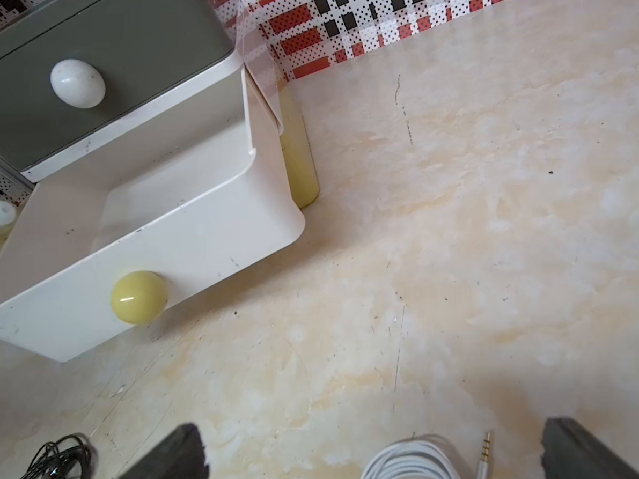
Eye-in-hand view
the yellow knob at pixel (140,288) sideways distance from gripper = Left: 13 cm.
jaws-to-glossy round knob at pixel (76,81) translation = Left: 20 cm, up: 7 cm, forward: 19 cm.
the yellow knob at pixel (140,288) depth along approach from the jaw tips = 11 cm.
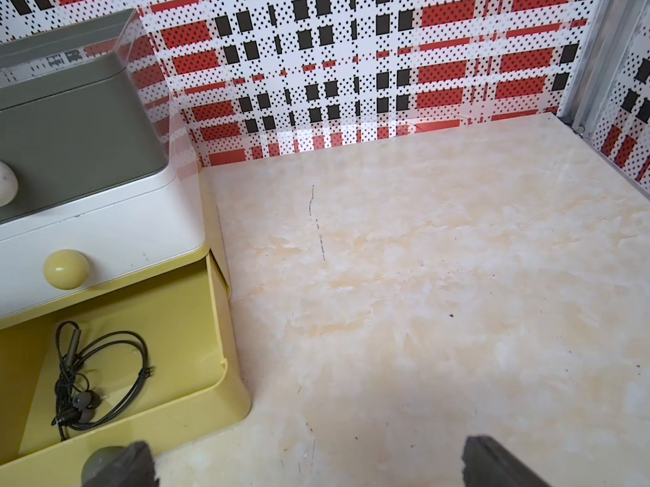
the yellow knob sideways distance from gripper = Left: 18 cm.
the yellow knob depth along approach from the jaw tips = 16 cm.
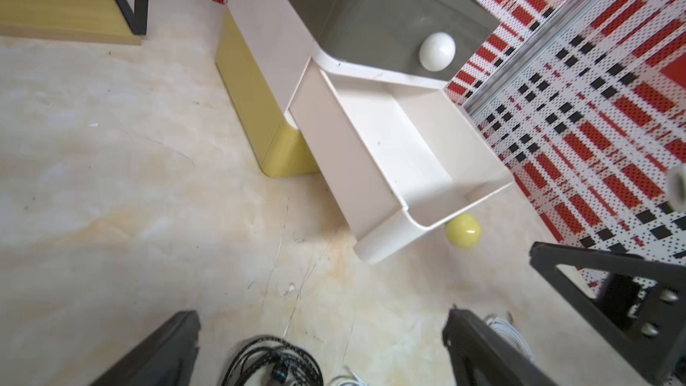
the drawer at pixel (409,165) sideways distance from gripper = Right: 10 cm.
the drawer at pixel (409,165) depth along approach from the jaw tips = 21 cm.
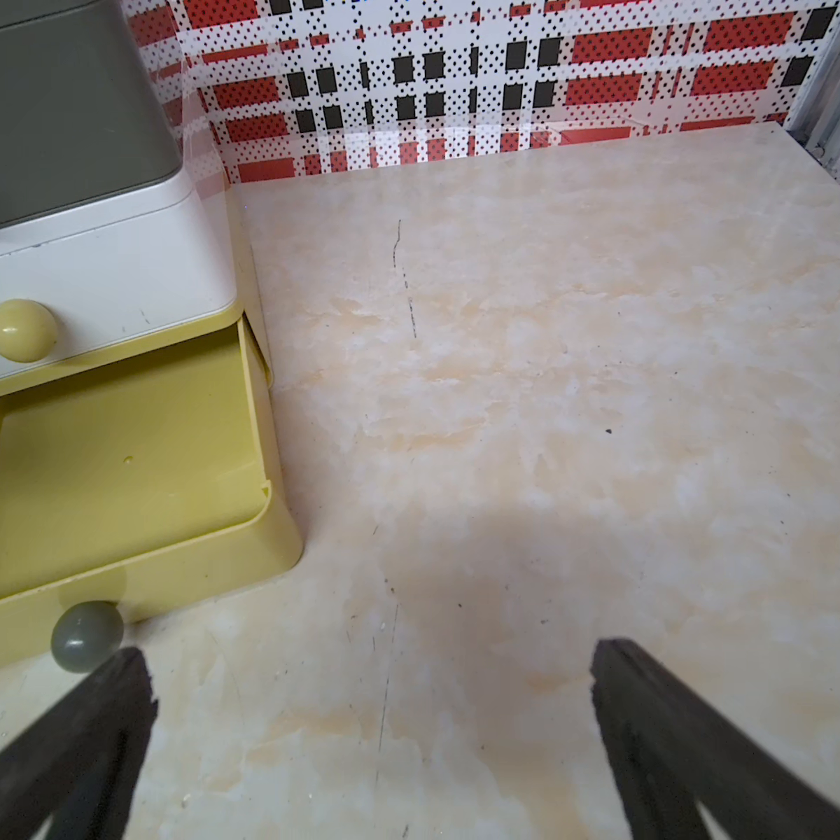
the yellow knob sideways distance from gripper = Left: 17 cm.
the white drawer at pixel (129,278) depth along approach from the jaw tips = 18 cm.
